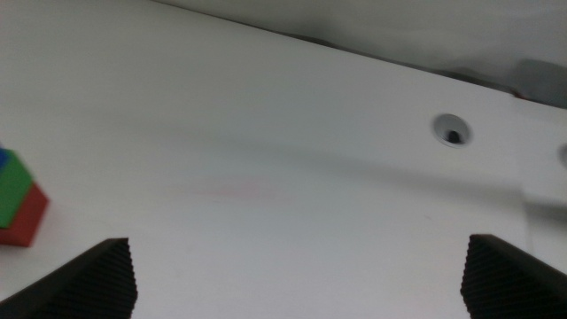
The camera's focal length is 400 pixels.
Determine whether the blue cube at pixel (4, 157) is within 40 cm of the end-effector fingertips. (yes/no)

Yes

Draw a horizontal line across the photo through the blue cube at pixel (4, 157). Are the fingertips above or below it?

Below

